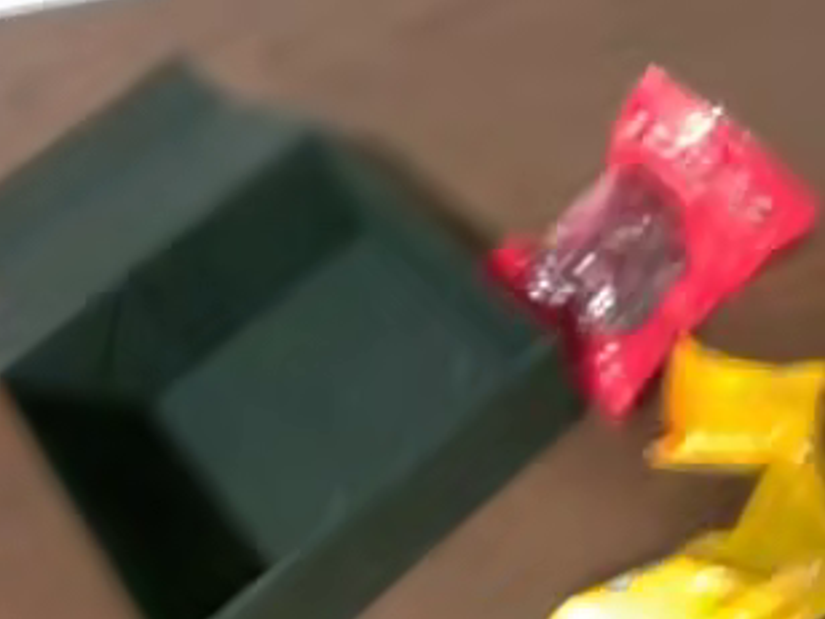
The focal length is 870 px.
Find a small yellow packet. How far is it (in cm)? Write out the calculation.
Location: (743, 405)
Endpoints: (665, 401), (818, 426)
Apparent span = √((818 - 665)² + (426 - 401)²) = 155 px
Physical span ≈ 6.6 cm
Depth = focal length × physical span / apparent span = 870 × 6.6 / 155 = 37.0 cm
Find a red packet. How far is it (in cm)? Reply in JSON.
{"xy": [695, 204], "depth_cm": 41.4}
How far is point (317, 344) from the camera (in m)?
0.47
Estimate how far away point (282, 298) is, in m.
0.48
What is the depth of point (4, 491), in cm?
46.6
